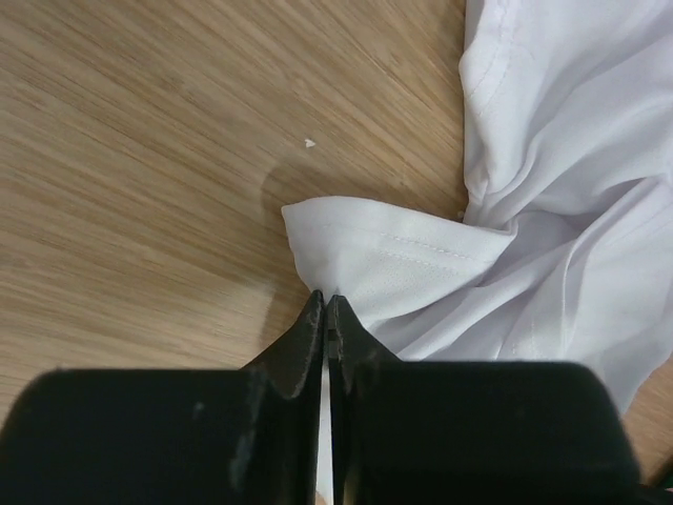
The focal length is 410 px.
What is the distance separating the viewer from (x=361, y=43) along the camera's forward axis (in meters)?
0.138

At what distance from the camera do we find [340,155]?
15.0cm

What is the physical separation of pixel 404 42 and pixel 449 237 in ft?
0.241

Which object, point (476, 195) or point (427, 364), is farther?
point (476, 195)

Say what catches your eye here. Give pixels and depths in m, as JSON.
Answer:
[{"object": "shirt", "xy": [388, 263], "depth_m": 0.161}]

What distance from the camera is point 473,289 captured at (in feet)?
0.566

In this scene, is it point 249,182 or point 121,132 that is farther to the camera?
point 249,182

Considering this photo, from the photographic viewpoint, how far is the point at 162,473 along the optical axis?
0.029 meters

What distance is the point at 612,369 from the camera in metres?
0.220

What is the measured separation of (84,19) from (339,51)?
7.3 cm

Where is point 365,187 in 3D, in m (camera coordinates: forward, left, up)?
(0.160, -0.011, 0.026)

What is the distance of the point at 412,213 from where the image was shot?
15.7cm

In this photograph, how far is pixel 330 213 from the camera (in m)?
0.147

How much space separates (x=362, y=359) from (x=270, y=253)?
0.244 feet

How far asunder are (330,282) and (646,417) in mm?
404

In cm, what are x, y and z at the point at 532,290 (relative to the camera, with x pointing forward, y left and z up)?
(17.1, -8.1, -1.5)

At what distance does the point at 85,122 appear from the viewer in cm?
11.3

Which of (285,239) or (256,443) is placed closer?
(256,443)
